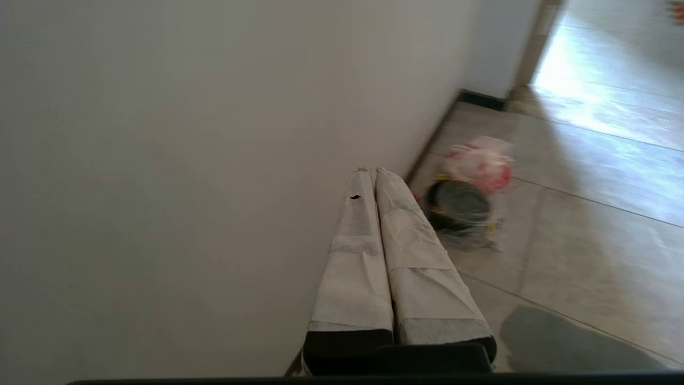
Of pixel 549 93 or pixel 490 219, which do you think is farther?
pixel 549 93

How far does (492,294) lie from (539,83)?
1.067m

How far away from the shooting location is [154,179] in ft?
0.856

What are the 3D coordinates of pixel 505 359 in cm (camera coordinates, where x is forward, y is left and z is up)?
(71.2, -33.4, -33.2)

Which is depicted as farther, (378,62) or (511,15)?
(511,15)

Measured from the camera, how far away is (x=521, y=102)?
135.6cm

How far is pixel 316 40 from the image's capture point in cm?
38.9

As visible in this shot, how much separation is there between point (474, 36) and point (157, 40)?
1236 millimetres

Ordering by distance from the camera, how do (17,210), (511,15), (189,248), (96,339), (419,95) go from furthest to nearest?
(511,15)
(419,95)
(189,248)
(96,339)
(17,210)

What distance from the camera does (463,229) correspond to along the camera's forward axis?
871 millimetres

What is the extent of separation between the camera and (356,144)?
0.597 meters

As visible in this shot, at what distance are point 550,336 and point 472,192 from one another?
0.379 m

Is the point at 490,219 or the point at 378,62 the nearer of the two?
the point at 378,62

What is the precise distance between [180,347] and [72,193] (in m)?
0.215

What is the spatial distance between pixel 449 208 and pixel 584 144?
646 mm

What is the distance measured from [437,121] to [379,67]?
657 mm

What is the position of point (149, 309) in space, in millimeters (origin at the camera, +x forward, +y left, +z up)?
(301, 168, -97)

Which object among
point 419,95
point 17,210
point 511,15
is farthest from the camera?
point 511,15

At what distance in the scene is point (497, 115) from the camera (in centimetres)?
130.6

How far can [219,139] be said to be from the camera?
30.8 centimetres

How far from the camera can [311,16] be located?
36.6 centimetres

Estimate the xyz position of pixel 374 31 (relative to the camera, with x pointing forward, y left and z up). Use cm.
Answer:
(51.6, -4.7, 24.7)

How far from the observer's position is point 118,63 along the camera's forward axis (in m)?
0.210
